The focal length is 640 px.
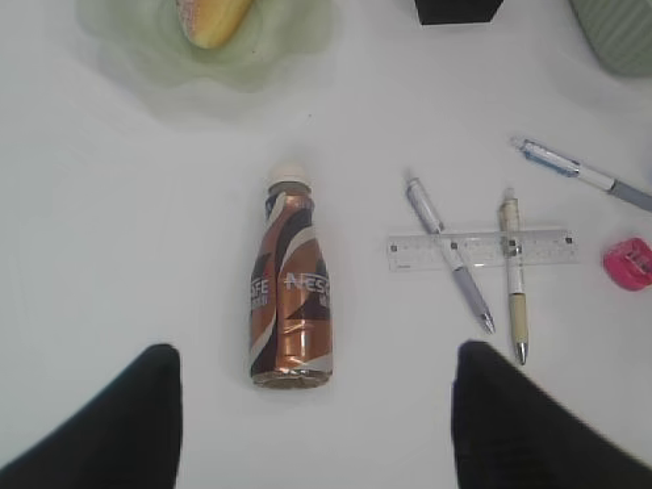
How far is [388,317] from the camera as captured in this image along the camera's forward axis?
50.0 centimetres

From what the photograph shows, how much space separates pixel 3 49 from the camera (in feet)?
1.71

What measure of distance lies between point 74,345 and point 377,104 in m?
0.32

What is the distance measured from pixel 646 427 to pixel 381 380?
0.21 meters

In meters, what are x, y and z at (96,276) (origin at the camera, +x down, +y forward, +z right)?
(0.024, 0.472, -0.168)

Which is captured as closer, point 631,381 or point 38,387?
point 38,387

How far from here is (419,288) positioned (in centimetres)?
51.3

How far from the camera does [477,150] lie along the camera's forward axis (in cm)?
56.8

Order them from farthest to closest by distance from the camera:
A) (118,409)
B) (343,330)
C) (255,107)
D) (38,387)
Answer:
(255,107) > (343,330) > (38,387) > (118,409)

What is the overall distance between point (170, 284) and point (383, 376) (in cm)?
17.2

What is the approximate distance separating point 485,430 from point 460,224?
44.8 cm

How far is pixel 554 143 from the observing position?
1.919 feet

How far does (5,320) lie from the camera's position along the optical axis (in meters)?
0.45

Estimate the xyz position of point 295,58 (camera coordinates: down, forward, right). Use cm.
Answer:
(-16.5, 56.7, -2.7)

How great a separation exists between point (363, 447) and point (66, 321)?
22.8cm

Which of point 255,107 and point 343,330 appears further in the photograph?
point 255,107

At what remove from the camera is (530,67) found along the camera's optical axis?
0.61m

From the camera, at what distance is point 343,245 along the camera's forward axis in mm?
515

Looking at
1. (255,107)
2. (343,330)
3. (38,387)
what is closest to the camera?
(38,387)

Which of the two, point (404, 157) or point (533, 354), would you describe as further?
point (404, 157)

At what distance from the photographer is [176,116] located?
0.53m

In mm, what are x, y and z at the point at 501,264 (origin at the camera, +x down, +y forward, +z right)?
(16, 531, 142)

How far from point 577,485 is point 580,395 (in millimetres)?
470
